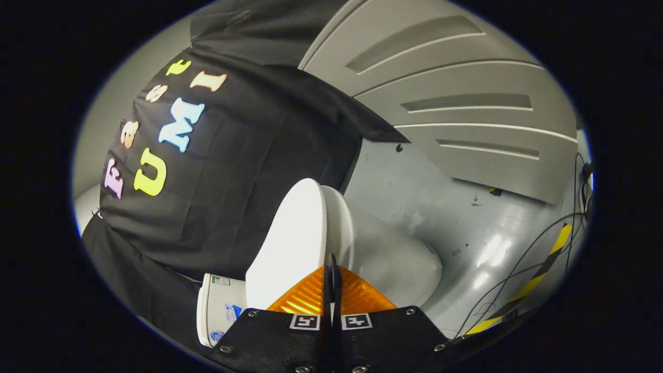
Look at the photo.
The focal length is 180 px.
Camera distance of the surface at 258,99?
=> 36.1 in
Camera distance of the surface at 386,153?
=> 31.9 in
Camera distance of the surface at 240,194?
=> 37.3 in
Camera distance of the surface at 207,162?
=> 34.2 in
Camera distance of the surface at 255,220?
=> 38.8 in
Camera distance of the surface at 272,202?
=> 39.7 in
What's the z-distance of the surface at 249,164 from the camera?
=> 37.3 in
Tell me how far it is between the surface at 272,202 and the surface at 240,194.
=> 7.9 in
